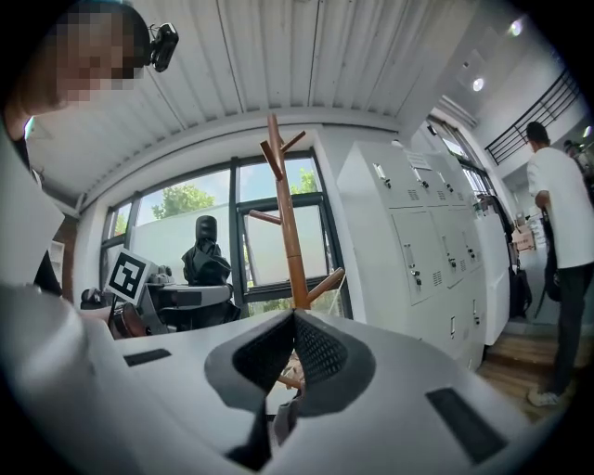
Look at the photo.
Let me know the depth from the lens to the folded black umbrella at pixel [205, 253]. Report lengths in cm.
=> 20.3
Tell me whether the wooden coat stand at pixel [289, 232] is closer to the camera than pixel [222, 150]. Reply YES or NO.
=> YES
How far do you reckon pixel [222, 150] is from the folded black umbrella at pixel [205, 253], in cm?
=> 161.4
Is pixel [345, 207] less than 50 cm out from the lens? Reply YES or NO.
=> NO
